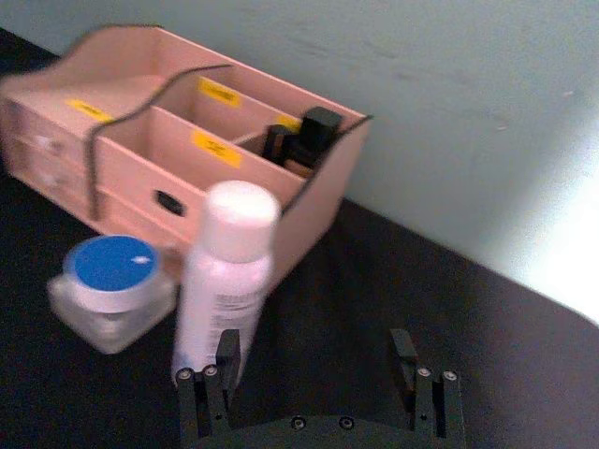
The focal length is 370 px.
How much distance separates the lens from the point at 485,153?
41.4cm

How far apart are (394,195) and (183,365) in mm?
347

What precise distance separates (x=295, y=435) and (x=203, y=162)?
0.866 ft

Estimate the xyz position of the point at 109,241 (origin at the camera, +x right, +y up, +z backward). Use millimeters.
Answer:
(-128, -12, -251)

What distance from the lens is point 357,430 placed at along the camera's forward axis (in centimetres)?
10.0

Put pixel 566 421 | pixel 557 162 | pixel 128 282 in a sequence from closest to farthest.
1. pixel 128 282
2. pixel 566 421
3. pixel 557 162

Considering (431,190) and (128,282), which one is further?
(431,190)

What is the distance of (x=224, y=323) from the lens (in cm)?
19.3

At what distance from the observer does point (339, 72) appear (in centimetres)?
44.6

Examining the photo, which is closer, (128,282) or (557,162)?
(128,282)

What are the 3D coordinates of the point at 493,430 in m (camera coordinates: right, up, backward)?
(0.150, -0.158, -0.279)

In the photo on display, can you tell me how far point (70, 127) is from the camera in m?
0.302

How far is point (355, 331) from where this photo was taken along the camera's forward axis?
0.316 m

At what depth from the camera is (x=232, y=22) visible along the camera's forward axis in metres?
0.477

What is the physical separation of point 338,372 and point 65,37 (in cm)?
69.3

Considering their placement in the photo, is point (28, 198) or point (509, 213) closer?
point (28, 198)

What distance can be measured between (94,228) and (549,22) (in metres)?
0.462

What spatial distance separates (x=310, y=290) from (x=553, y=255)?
0.302 metres

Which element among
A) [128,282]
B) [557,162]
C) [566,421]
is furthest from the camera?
[557,162]

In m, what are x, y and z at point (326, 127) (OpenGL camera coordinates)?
(0.022, 0.074, -0.281)

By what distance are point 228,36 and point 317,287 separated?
0.359 m

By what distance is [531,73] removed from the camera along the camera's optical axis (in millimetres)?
364

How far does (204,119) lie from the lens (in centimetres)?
37.9
